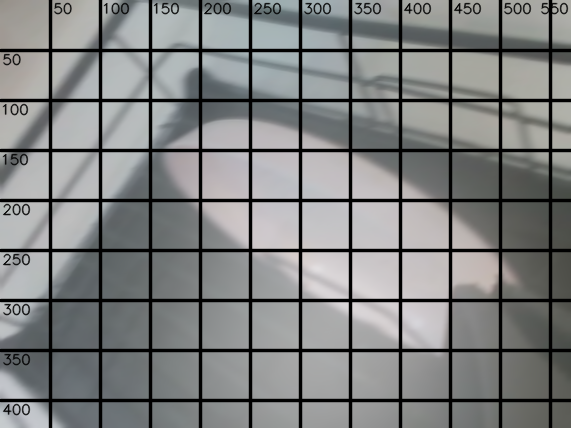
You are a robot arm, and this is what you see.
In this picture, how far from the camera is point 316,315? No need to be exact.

14 in

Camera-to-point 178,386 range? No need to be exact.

15 in

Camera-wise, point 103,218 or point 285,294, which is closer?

point 285,294

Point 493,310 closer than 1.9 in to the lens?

no

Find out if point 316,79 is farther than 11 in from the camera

yes

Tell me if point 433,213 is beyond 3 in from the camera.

yes

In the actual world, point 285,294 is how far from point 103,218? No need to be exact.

8 in

